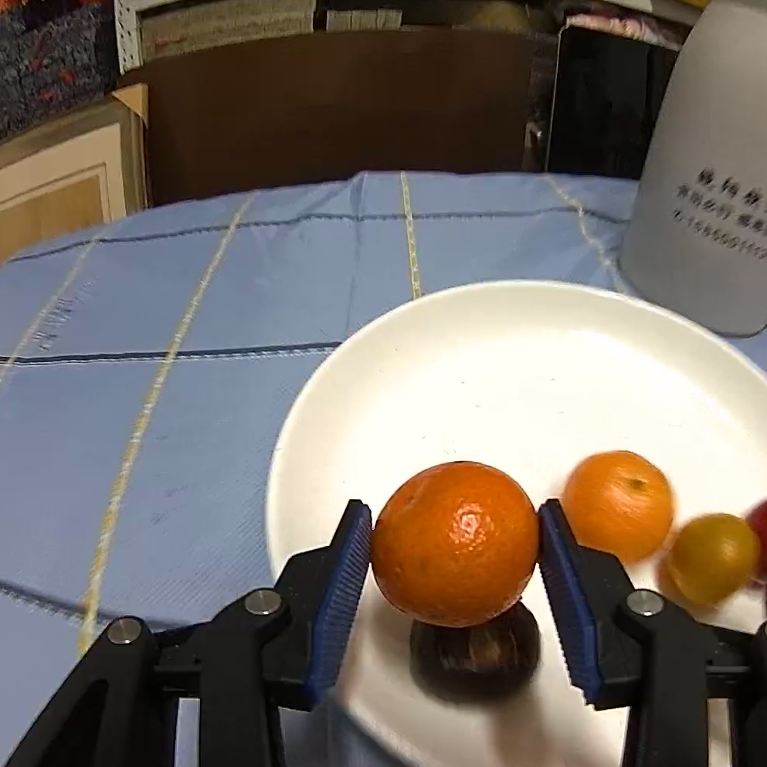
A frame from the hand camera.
<question>If this photo were rotated 180 degrees, which side would the white plate at <520, 377> be on, left or right?</question>
<answer>left</answer>
<question>If you guide a person sharing the camera's view toward the white plate at <520, 377> by clock directions, with 12 straight ahead, is it closer to 3 o'clock or 9 o'clock?</question>
<answer>3 o'clock</answer>
